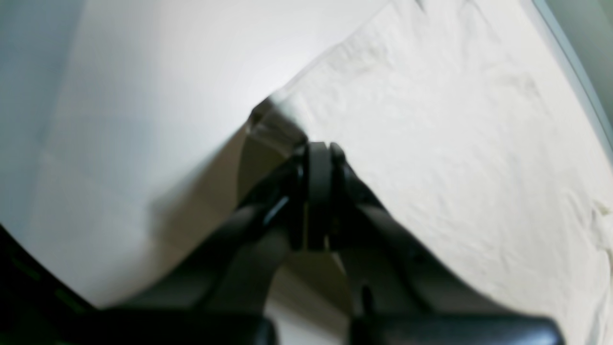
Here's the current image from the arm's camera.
**Question:** What's the distance to the spot at pixel (482, 107) from the camera position, in cm? Number only.
**Answer:** 33.6

**Question:** Quick one: depth of the spot at pixel (383, 24), in cm? Number only.
**Answer:** 28.7

**Question:** Next: depth of the spot at pixel (526, 258) minus depth of the spot at pixel (124, 81). Measure in cm. Number only.
**Answer:** 15.1

**Question:** between the spot at pixel (190, 122) and the spot at pixel (431, 197) which is further from camera
**Answer:** spot at pixel (431, 197)

